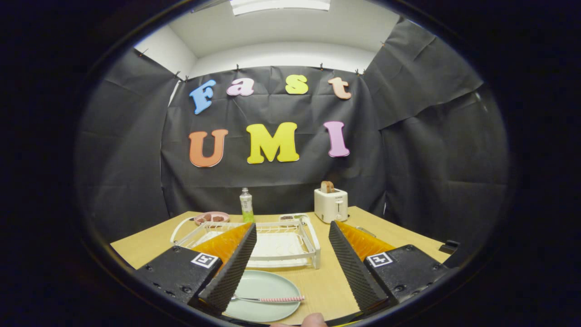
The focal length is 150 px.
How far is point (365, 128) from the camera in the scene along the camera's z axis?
1068 mm

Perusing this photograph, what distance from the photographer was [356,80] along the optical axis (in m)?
1.078

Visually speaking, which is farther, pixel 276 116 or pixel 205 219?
pixel 276 116

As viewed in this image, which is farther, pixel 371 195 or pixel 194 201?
pixel 371 195

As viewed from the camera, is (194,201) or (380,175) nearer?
(194,201)

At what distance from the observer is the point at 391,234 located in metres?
0.413

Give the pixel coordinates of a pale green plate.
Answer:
(265, 286)

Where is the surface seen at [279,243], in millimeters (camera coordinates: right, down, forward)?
(-54, 310, 446)

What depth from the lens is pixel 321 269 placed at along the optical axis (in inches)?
11.20

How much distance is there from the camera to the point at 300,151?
40.19 inches

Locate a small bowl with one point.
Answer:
(287, 218)

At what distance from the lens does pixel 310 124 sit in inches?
41.18

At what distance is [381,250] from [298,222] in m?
0.488

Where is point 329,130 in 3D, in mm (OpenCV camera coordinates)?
(259, -316, 1048)

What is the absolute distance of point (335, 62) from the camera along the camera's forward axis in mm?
1081

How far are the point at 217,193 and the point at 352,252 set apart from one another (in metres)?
1.029

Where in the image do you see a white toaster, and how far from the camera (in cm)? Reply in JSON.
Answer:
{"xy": [331, 204], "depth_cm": 65.1}

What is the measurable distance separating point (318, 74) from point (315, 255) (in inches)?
57.89

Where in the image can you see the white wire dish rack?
(313, 247)

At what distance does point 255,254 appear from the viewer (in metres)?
0.364

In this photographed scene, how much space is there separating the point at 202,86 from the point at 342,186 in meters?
1.576
